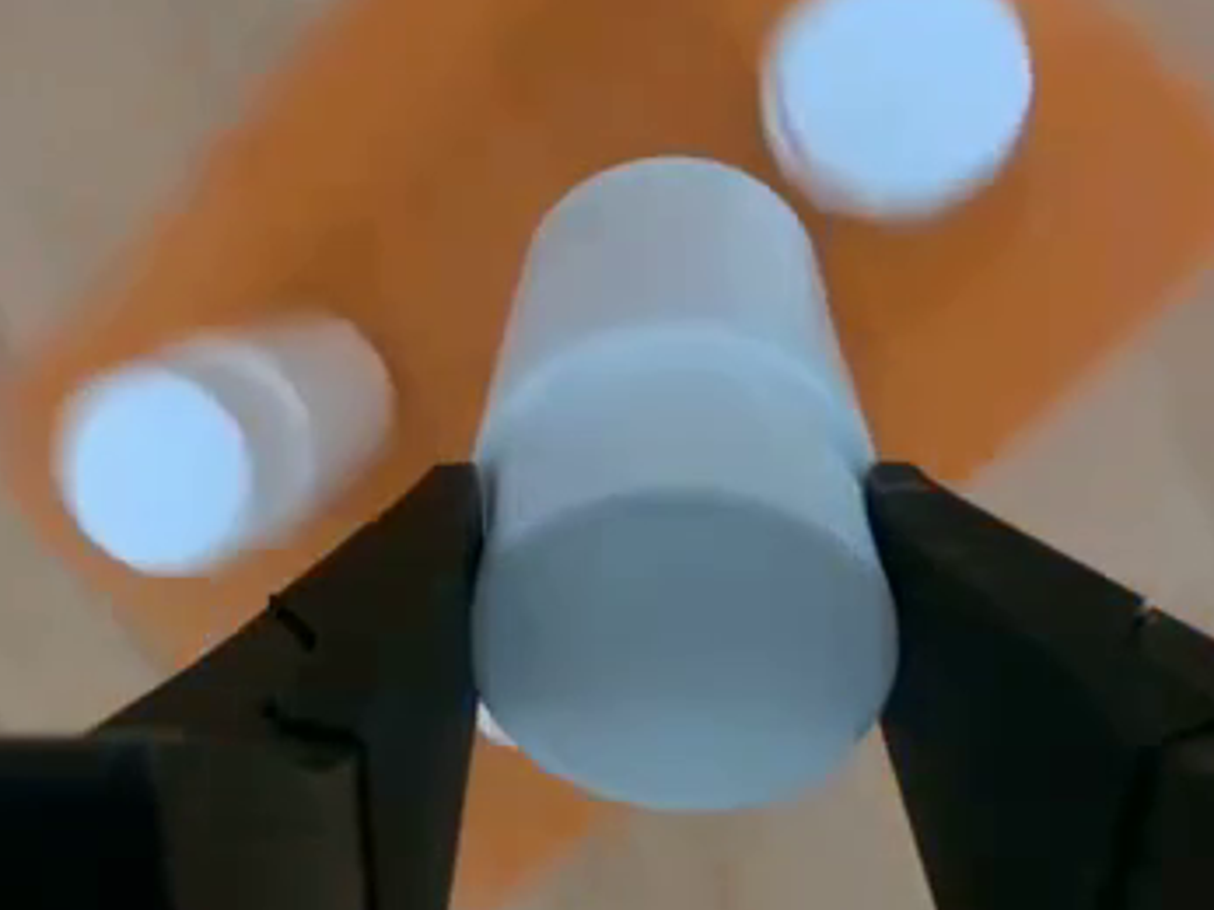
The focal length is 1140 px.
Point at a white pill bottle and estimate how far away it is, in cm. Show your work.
Location: (676, 523)
Endpoints: (491, 484), (862, 484)
Size in the image = 862 - 491 = 371 px
Actual size: about 3.2 cm
Distance = focal length * actual size / size in the image = 1140 * 3.2 / 371 = 9.8 cm
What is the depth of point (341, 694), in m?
0.063
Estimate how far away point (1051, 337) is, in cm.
23.4
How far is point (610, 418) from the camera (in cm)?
9.9
